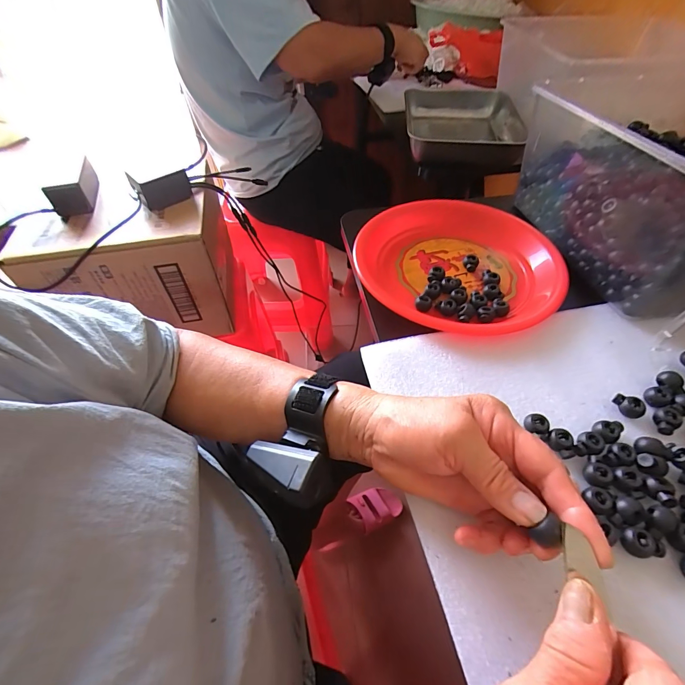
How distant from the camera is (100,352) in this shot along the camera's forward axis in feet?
0.822

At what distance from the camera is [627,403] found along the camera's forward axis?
0.962 ft

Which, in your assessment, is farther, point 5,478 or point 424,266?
point 424,266

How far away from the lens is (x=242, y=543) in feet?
0.930

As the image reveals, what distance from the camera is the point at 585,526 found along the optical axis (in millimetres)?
185

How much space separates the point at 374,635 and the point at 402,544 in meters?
0.191

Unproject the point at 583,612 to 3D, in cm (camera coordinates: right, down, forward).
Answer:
(11.1, 12.4, 16.5)

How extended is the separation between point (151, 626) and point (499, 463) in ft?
0.665

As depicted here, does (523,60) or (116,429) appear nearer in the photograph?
(116,429)

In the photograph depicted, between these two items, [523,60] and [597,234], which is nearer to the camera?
[597,234]

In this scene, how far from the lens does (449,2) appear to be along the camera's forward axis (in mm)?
1018

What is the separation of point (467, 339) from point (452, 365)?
3.4cm

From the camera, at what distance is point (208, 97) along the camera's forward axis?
0.782 meters

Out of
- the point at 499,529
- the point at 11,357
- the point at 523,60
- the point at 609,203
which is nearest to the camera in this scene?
the point at 11,357

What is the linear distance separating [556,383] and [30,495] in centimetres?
36.8

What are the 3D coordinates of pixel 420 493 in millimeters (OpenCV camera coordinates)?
(54, 104, 247)

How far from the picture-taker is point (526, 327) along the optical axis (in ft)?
1.138

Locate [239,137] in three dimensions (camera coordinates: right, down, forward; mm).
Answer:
(-223, -442, 774)

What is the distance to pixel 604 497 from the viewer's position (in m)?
0.246

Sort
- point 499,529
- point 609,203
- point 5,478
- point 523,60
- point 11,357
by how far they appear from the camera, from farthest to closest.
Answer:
point 523,60
point 609,203
point 499,529
point 11,357
point 5,478

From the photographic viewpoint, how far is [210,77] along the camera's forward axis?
0.730 meters

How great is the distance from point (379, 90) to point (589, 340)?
0.714 metres

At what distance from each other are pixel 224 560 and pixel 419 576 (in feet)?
2.399
